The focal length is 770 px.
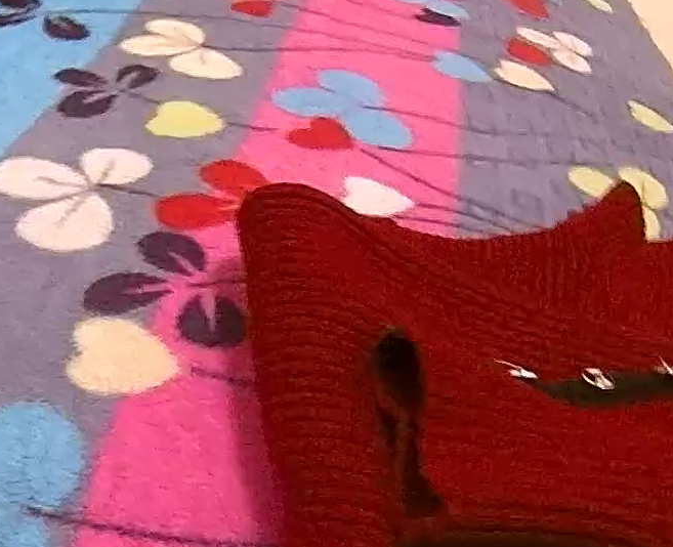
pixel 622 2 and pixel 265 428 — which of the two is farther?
pixel 622 2

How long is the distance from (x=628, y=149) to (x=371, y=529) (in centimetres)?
36.7

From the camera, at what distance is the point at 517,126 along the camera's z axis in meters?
0.454

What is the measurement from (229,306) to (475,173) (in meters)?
0.173

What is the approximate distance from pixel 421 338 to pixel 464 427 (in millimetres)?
35

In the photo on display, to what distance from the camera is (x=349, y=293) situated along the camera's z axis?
250 mm

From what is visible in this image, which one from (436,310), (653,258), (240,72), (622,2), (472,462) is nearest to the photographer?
(472,462)

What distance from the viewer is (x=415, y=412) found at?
8.95 inches

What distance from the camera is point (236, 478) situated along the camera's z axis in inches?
9.25

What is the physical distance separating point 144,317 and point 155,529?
87 millimetres

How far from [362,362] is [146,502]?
7.9cm

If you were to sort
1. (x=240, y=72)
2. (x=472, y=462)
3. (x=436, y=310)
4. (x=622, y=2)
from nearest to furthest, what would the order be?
(x=472, y=462) < (x=436, y=310) < (x=240, y=72) < (x=622, y=2)

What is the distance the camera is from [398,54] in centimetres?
48.4

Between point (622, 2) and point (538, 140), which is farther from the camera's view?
point (622, 2)

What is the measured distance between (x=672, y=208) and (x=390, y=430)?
30.0 centimetres

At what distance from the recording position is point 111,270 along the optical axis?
0.947 feet

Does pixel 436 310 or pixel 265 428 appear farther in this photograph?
pixel 436 310

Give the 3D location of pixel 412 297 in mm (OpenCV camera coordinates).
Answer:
(26, 8, 265)

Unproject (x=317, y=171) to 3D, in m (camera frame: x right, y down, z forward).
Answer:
(-0.009, -0.050, 0.369)

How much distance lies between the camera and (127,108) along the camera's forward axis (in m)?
0.374

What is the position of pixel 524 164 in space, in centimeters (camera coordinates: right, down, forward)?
(10.6, -6.4, 42.3)

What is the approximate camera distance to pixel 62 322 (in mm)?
264

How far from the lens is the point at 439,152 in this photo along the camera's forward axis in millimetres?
408
